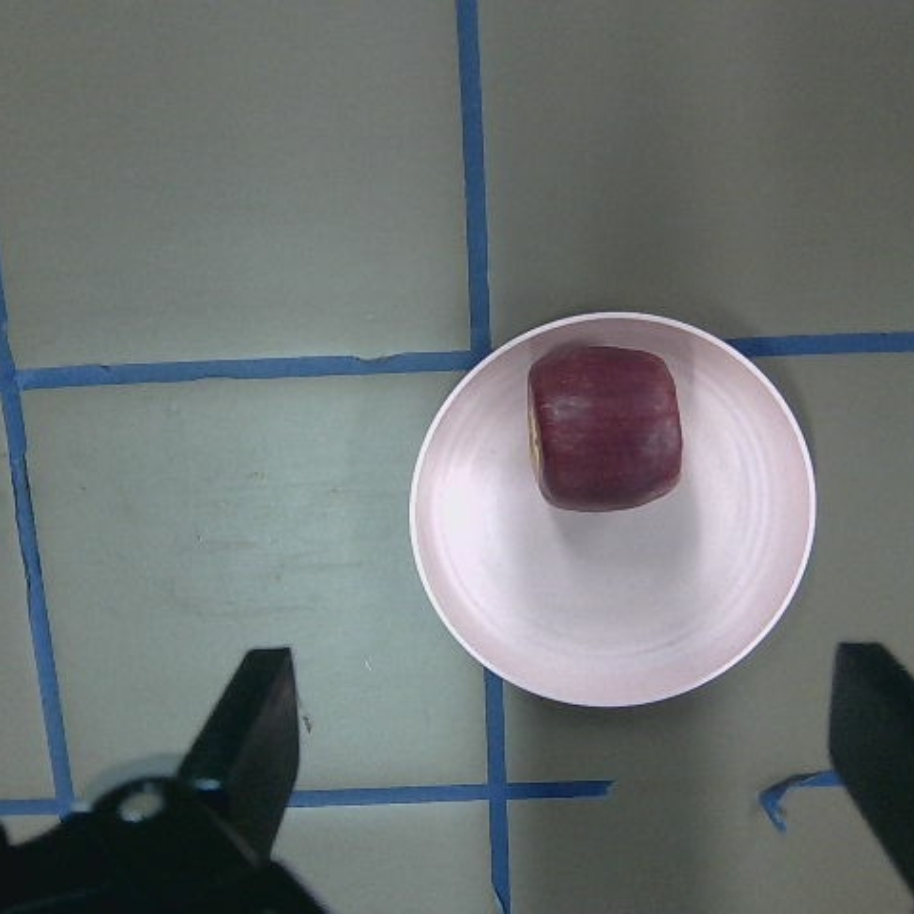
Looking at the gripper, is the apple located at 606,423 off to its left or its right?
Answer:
right
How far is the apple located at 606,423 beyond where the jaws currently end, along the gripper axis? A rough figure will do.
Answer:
approximately 23 centimeters
